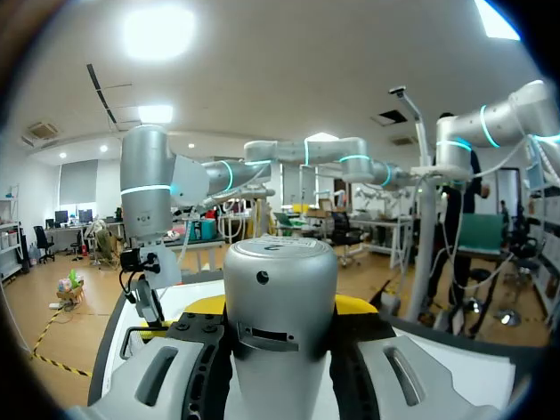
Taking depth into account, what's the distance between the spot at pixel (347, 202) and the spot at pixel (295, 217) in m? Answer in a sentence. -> The segment joining the spot at pixel (347, 202) and the spot at pixel (295, 217) has a length of 1.49 m.
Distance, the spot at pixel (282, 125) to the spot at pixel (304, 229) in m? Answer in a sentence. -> The estimated distance from the spot at pixel (304, 229) to the spot at pixel (282, 125) is 2.25 m.
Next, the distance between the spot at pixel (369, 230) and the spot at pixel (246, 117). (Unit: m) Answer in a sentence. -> The distance of the spot at pixel (369, 230) from the spot at pixel (246, 117) is about 3.37 m.
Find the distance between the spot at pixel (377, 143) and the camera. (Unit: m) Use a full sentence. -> The distance between the camera and the spot at pixel (377, 143) comes out to 4.08 m.
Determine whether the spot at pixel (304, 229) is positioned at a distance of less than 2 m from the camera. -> No.
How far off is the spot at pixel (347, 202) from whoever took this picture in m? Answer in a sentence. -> Relative to the camera, the spot at pixel (347, 202) sits at a depth of 4.87 m.
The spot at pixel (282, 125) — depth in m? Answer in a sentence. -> In camera coordinates, the spot at pixel (282, 125) has a depth of 3.49 m.
